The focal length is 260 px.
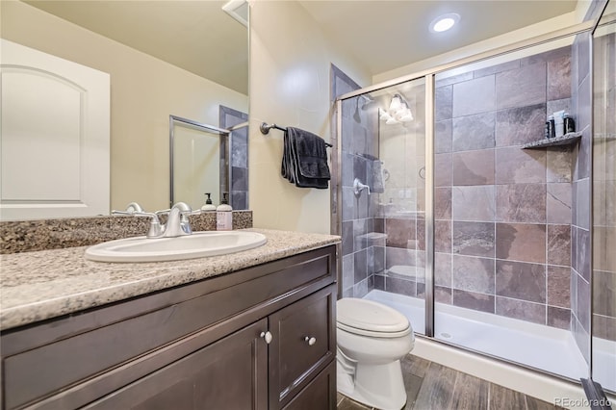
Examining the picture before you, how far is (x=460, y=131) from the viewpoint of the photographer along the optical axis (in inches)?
89.3

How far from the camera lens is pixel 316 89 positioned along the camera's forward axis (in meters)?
1.89

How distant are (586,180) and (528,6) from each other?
4.03ft

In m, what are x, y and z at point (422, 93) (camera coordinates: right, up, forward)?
(0.88, 0.86, 1.99)

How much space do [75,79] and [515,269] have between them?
2.87 m

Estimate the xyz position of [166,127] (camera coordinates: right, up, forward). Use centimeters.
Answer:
(-60, 33, 109)

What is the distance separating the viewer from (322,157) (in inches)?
66.5

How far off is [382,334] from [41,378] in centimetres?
124

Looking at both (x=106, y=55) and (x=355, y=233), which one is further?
(x=355, y=233)

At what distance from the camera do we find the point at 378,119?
8.28 feet

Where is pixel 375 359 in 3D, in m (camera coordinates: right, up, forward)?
(0.34, -0.78, 1.29)

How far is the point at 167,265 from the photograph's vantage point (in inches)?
23.7

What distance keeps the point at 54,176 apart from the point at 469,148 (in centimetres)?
265

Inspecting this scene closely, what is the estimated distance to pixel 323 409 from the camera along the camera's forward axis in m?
1.01

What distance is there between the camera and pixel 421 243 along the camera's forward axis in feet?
7.87

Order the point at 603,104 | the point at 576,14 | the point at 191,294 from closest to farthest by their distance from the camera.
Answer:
the point at 191,294
the point at 603,104
the point at 576,14

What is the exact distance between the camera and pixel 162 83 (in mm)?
1073

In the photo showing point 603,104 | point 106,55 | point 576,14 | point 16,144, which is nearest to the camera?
point 16,144

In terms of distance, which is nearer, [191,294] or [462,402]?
[191,294]

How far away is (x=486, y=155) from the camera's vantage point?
7.13 feet

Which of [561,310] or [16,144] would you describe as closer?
[16,144]

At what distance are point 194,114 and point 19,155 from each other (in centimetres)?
62

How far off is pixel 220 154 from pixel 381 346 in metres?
1.26
